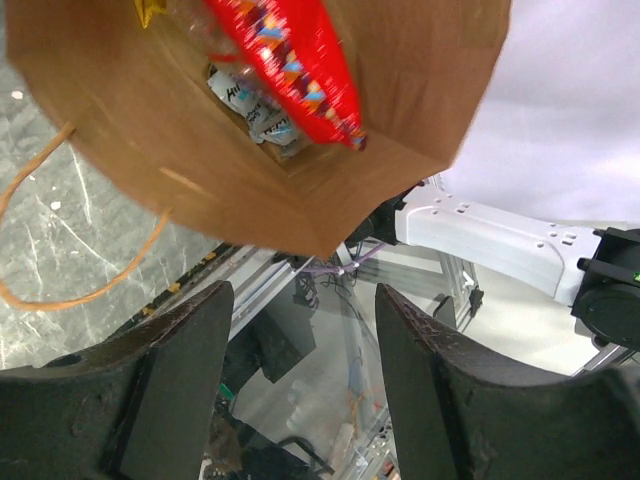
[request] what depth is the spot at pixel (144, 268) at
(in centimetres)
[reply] 41.3
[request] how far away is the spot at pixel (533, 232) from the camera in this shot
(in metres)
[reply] 0.396
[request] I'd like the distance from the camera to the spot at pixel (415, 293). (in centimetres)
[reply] 114.6
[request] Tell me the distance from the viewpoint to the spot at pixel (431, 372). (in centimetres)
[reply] 7.4
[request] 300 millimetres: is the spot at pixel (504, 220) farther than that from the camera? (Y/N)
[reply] Y
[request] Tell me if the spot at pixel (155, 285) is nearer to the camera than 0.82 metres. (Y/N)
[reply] Y
